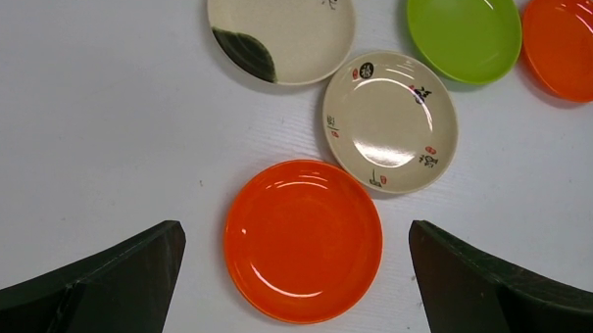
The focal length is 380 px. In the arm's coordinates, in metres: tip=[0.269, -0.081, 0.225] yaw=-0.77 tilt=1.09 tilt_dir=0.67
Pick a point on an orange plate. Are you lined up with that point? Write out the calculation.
Orange plate: pixel (303, 240)
Spot straight below the gripper: (248, 244)
Offset right in the picture ≈ 0.051 m
Offset up in the picture ≈ 0.005 m
Picture right, in the arm's axes = (cos(yaw), sin(yaw)) = (cos(-0.77), sin(-0.77)) = (0.718, -0.696)
Picture up, in the arm's axes = (-sin(yaw), cos(yaw)) = (0.696, 0.718)
Move = offset right × picture right + offset up × picture up = 0.051 × (0.718, -0.696) + 0.005 × (0.696, 0.718) = (0.040, -0.032) m
Target = tip + move = (0.269, -0.081) + (0.040, -0.032) = (0.309, -0.113) m
Length of the move = √(0.040² + (-0.032)²) = 0.051 m
Lined up (within 0.02 m)? 0.051 ≥ 0.02, so no
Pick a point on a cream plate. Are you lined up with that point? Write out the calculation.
Cream plate: pixel (390, 118)
Spot straight below the gripper: (248, 244)
Offset right in the picture ≈ 0.145 m
Offset up in the picture ≈ 0.132 m
Picture right, in the arm's axes = (cos(yaw), sin(yaw)) = (cos(-0.77), sin(-0.77)) = (0.718, -0.696)
Picture up, in the arm's axes = (-sin(yaw), cos(yaw)) = (0.696, 0.718)
Move = offset right × picture right + offset up × picture up = 0.145 × (0.718, -0.696) + 0.132 × (0.696, 0.718) = (0.196, -0.006) m
Target = tip + move = (0.269, -0.081) + (0.196, -0.006) = (0.465, -0.087) m
Length of the move = √(0.196² + (-0.006)²) = 0.196 m
Lined up (within 0.02 m)? 0.196 ≥ 0.02, so no
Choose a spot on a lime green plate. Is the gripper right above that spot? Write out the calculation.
Lime green plate: pixel (462, 14)
Spot straight below the gripper: (248, 244)
Offset right in the picture ≈ 0.237 m
Offset up in the picture ≈ 0.265 m
Picture right, in the arm's axes = (cos(yaw), sin(yaw)) = (cos(-0.77), sin(-0.77)) = (0.718, -0.696)
Picture up, in the arm's axes = (-sin(yaw), cos(yaw)) = (0.696, 0.718)
Move = offset right × picture right + offset up × picture up = 0.237 × (0.718, -0.696) + 0.265 × (0.696, 0.718) = (0.355, 0.025) m
Target = tip + move = (0.269, -0.081) + (0.355, 0.025) = (0.624, -0.056) m
Length of the move = √(0.355² + 0.025²) = 0.356 m
Lined up (within 0.02 m)? 0.356 ≥ 0.02, so no
